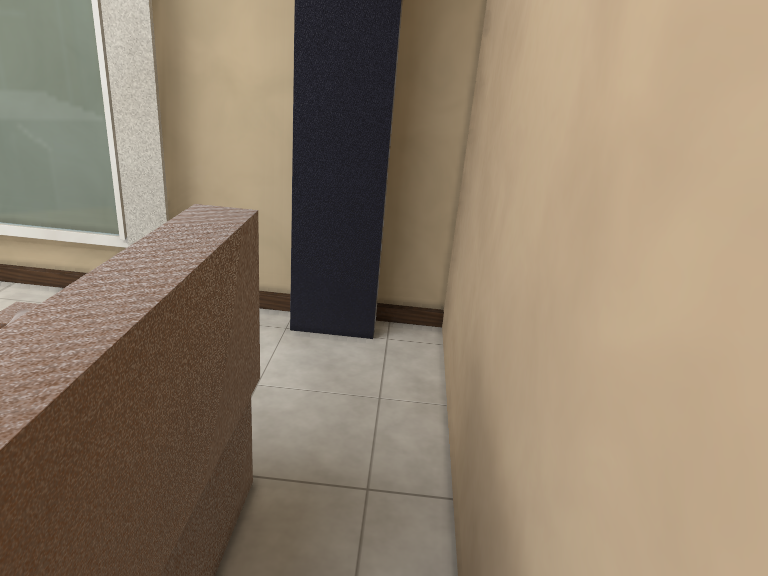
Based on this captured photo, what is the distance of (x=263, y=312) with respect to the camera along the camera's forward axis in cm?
307.7

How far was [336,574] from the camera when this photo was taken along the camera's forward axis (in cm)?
158.5

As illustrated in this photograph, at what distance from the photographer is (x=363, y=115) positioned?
2445 millimetres

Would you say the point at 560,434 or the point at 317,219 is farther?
the point at 317,219

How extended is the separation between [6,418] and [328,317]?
2232mm

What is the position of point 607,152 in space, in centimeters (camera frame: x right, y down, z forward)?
(29.9, -18.1, 72.5)

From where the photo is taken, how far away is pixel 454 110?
266.6 cm

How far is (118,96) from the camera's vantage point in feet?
8.400

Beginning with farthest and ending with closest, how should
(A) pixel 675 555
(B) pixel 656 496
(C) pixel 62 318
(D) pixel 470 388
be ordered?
(D) pixel 470 388
(C) pixel 62 318
(B) pixel 656 496
(A) pixel 675 555

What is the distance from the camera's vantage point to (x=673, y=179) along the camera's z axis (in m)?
0.534

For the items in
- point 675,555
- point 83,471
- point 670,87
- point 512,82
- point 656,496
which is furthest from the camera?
point 512,82

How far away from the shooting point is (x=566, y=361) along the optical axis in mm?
806

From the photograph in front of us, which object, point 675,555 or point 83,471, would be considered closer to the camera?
point 675,555

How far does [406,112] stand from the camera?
268.5 cm

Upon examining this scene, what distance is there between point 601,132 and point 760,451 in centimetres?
50.9

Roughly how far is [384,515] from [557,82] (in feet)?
4.661

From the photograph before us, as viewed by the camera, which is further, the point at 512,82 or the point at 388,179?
the point at 388,179

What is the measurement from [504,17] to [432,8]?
77.6cm

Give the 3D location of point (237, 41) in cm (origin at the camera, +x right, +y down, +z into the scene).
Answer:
(-70.6, -118.7, 261.0)

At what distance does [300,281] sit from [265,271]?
0.381m

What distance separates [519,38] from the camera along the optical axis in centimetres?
150.1

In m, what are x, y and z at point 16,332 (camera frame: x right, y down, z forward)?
(-0.550, 0.067, 0.811)

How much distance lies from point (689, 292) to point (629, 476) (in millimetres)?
209
